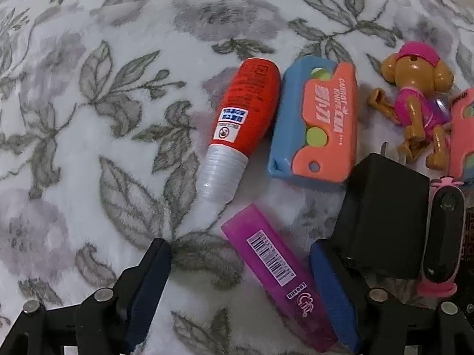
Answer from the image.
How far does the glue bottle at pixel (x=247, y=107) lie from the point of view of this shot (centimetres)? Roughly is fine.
roughly 12 cm
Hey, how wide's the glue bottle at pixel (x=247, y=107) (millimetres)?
roughly 22 mm
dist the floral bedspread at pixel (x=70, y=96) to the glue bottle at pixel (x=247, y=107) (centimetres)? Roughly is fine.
roughly 12 cm
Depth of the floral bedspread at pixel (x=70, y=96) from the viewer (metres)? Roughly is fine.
roughly 0.14 m
